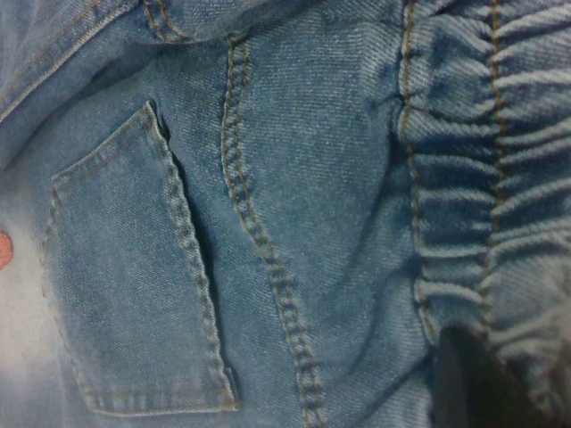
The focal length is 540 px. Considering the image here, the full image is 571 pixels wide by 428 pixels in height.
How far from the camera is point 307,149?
15.6cm

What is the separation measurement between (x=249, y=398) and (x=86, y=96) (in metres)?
0.141

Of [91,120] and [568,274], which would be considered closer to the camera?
[568,274]

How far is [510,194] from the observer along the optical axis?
118mm

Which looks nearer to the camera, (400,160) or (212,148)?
(400,160)

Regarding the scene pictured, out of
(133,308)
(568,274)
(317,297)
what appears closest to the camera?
(568,274)

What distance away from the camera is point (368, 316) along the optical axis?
5.80 inches

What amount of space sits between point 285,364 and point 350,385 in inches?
1.07

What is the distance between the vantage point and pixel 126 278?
23.5cm

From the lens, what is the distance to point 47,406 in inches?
11.99

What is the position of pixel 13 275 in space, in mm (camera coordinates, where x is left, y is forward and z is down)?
(154, 316, 33)

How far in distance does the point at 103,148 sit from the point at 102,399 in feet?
0.396

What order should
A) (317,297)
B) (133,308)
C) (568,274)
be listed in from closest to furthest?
1. (568,274)
2. (317,297)
3. (133,308)

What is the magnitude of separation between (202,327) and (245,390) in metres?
0.029

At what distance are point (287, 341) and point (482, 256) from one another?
75 millimetres

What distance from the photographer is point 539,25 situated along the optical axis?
0.369 feet

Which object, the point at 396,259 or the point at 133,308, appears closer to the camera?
the point at 396,259

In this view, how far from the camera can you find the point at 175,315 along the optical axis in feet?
0.704

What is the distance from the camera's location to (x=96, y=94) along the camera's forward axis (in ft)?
0.744

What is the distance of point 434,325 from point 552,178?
4.2 centimetres

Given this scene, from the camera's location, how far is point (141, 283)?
22.8cm

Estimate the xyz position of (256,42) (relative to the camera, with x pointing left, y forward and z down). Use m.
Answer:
(0.007, 0.167, -0.054)

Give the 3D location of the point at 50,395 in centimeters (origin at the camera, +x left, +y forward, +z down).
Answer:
(12.6, 30.1, 9.7)
